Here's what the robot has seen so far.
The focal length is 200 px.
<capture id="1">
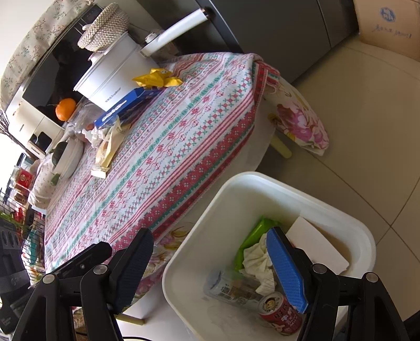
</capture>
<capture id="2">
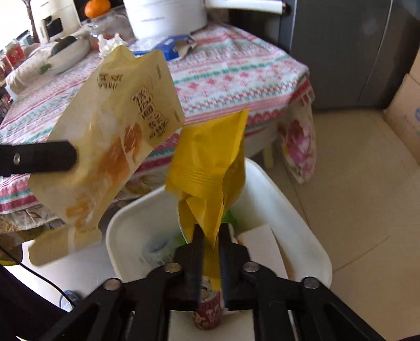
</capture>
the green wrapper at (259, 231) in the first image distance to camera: 35.0 centimetres
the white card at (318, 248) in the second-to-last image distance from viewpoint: 22.9 centimetres
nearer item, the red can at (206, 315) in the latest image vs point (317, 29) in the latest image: the red can at (206, 315) in the latest image
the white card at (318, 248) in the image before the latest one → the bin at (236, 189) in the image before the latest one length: 14.8 centimetres
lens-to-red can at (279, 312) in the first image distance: 23.3 centimetres
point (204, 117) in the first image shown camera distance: 28.5 centimetres
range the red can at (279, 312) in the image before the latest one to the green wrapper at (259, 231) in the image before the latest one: 15.8 centimetres
